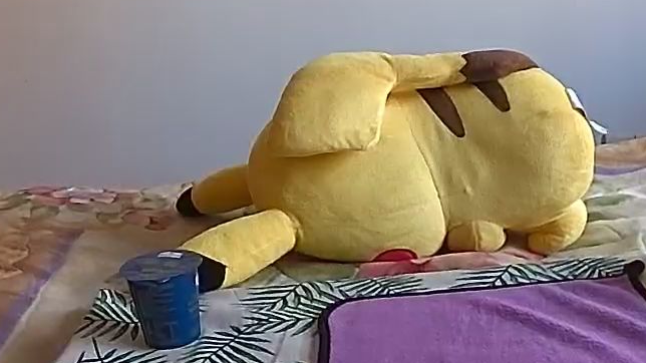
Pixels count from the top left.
(1) Which way should a wrist camera swing, right or left, to re-center its view from the yellow plush toy @ (379,152) to the blue cup @ (163,279)?
[a] right [b] left
Solution: [b] left
(2) A robot computes the horizontal offset from the yellow plush toy @ (379,152) to the blue cup @ (163,279) in image pixels, with x increasing rightward. Is that offset negative or positive?
[a] positive [b] negative
Solution: [b] negative
